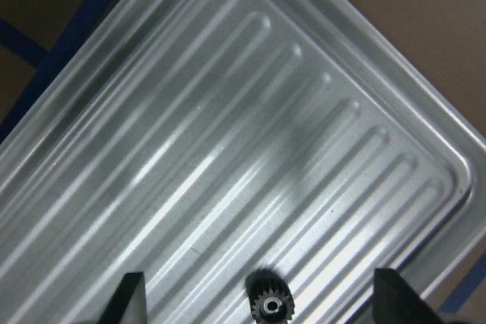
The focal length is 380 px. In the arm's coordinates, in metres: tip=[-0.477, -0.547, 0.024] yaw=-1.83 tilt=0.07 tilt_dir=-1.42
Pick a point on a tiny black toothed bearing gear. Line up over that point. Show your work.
Tiny black toothed bearing gear: at (271, 300)
Spot straight below the gripper: (248, 252)
Error right in the picture ≈ 0.010 m
Error up in the picture ≈ -0.022 m
Picture right, in the arm's axes = (cos(yaw), sin(yaw)) = (cos(-1.83), sin(-1.83)) = (-0.256, -0.967)
Picture up, in the arm's axes = (-sin(yaw), cos(yaw)) = (0.967, -0.256)
Move = error right × picture right + error up × picture up = 0.010 × (-0.256, -0.967) + (-0.022) × (0.967, -0.256) = (-0.024, -0.004) m
Target = tip + move = (-0.477, -0.547) + (-0.024, -0.004) = (-0.501, -0.551) m
Distance to move = √((-0.024)² + (-0.004)²) = 0.024 m
Lined up already (within 0.02 m)? 0.024 ≥ 0.02, so no
